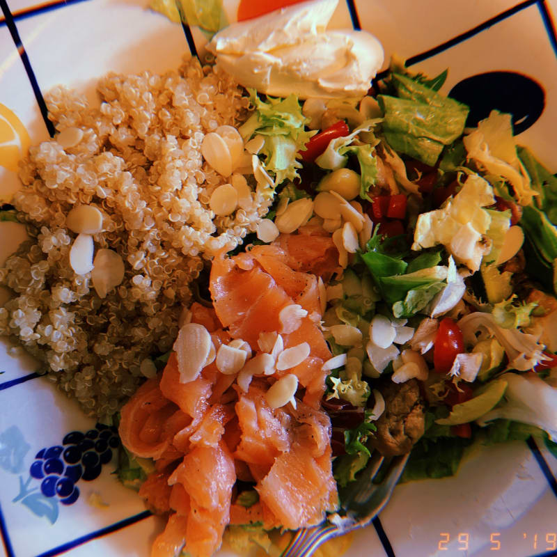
the green lettuce leaf at (x=278, y=134) width across:
2.5 cm
the red bell pepper piece at (x=324, y=140) estimated length:
2.1 cm
the curly frisée lettuce at (x=459, y=223) grasp width:
2.4 cm
distance the sliced almond at (x=191, y=350) to the red bell pepper piece at (x=324, y=140):
9.1 cm
the sliced almond at (x=191, y=350) grasp width:
1.3 cm
true distance the curly frisée lettuce at (x=459, y=223) to the green lettuce leaf at (x=278, y=134):
7.3 cm
